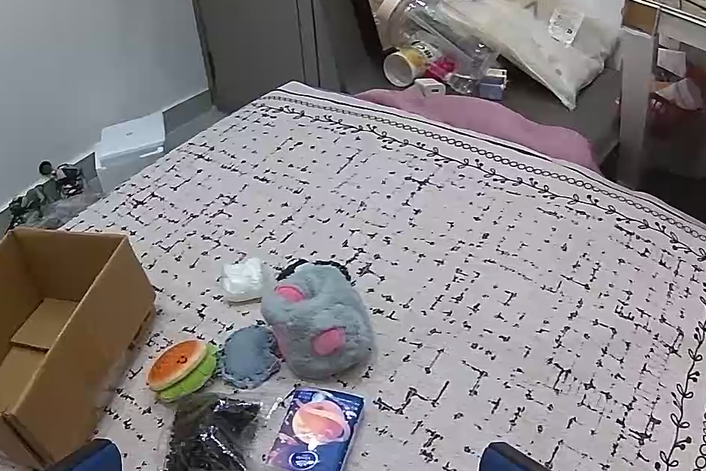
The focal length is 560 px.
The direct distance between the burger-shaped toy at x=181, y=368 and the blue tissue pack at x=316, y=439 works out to 125 mm.
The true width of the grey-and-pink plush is 73 mm.
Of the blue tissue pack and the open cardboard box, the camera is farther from the open cardboard box.
